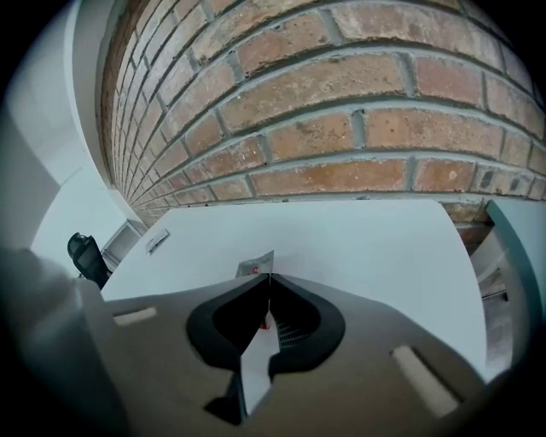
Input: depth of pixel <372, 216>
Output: Its depth is about 14.2 cm.
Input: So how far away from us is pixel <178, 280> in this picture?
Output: Its depth is about 17.3 cm.
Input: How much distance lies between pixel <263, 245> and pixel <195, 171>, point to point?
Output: ~23.5 cm
